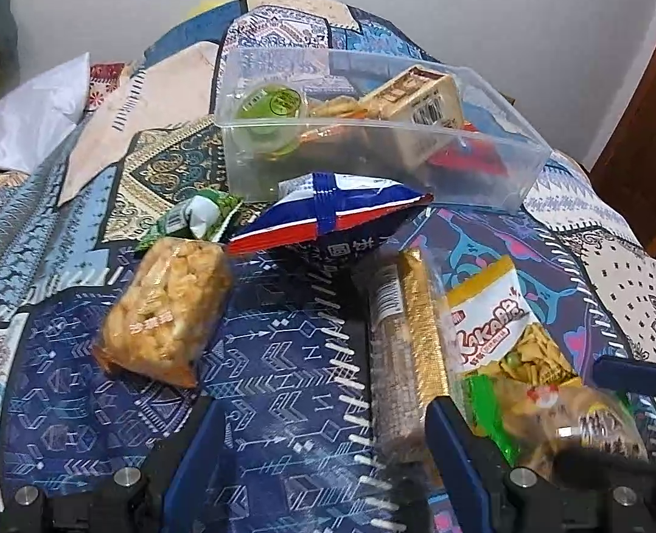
Say which is nearer to the lens: the point at (429, 48) or the point at (59, 431).
The point at (59, 431).
Say which is nearer to the lens: the point at (370, 173) or the point at (213, 421).
The point at (213, 421).
Say which is nearer to the lens: the point at (419, 16) or the point at (580, 328).
The point at (580, 328).
